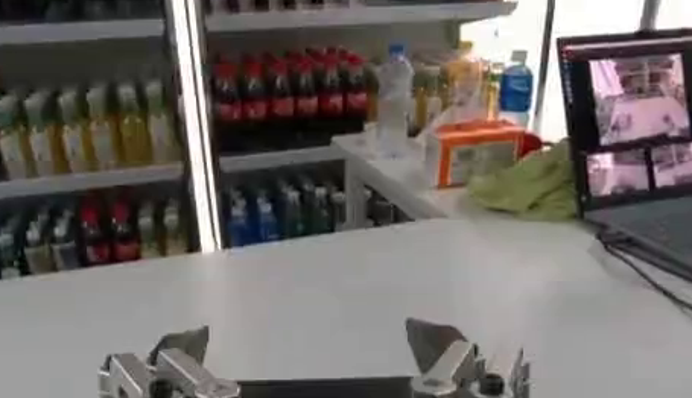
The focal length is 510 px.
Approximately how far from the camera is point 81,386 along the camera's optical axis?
1.243 ft

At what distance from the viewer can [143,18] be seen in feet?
3.979

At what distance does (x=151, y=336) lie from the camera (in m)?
0.447

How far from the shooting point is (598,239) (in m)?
0.641

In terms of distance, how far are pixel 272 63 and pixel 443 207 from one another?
2.688 feet

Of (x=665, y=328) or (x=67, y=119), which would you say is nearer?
(x=665, y=328)

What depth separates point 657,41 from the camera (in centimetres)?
76.8

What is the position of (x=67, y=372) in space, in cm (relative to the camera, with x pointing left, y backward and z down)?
(23.5, -39.5, 14.7)

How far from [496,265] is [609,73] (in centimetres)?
34.5

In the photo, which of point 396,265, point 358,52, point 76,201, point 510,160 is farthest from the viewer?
point 358,52

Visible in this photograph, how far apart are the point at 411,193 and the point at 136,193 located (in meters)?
0.947

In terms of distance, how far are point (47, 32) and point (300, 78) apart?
618mm

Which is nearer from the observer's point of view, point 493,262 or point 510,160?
point 493,262

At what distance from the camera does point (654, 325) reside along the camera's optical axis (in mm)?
476

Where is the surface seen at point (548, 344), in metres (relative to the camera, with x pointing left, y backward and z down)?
(-0.174, -0.446, 0.126)

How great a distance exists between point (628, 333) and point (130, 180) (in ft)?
3.735

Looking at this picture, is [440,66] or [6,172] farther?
[440,66]

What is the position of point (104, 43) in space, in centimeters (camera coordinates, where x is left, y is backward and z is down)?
(73.1, -147.8, -47.0)

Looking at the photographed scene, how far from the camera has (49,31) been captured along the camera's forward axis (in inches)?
44.03

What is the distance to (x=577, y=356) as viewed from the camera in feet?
1.409

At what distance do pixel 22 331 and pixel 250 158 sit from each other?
3.003 ft

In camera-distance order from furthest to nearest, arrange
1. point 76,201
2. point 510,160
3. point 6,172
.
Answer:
point 76,201 > point 6,172 > point 510,160

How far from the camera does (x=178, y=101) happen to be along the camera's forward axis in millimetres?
1172
